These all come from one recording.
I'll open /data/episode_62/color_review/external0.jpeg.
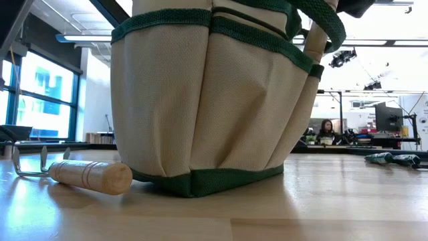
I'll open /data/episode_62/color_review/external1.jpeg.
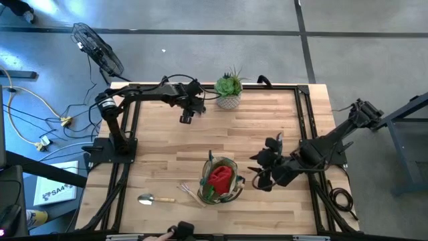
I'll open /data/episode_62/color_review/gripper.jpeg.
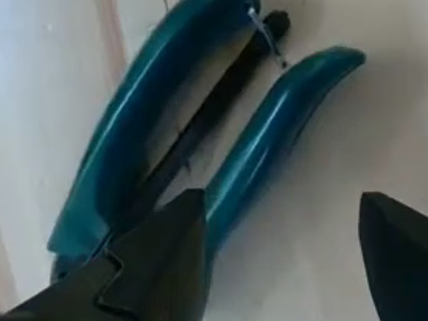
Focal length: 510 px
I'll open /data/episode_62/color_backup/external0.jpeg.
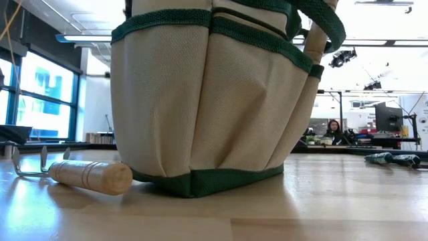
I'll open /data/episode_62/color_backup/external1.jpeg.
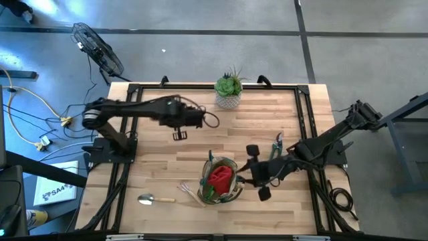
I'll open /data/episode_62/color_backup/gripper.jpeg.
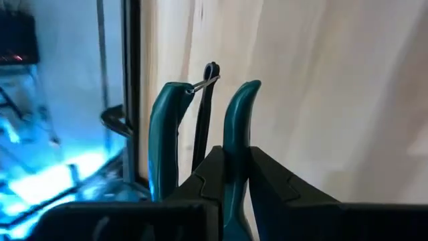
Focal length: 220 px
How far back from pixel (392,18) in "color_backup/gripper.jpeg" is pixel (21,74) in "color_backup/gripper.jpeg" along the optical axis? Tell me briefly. My estimate is 241.7 cm.
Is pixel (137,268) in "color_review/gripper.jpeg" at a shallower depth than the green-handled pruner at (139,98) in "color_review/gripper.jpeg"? Yes
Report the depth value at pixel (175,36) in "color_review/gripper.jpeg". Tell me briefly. Roughly 13.3 cm from the viewpoint.
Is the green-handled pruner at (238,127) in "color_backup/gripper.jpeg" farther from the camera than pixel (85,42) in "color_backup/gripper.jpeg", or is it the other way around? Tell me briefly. The more distant is pixel (85,42) in "color_backup/gripper.jpeg".
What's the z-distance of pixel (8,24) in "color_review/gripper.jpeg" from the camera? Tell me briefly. About 16.8 cm from the camera.
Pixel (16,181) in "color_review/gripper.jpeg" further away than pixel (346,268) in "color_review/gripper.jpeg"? Yes
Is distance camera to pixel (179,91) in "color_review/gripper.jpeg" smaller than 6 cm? No
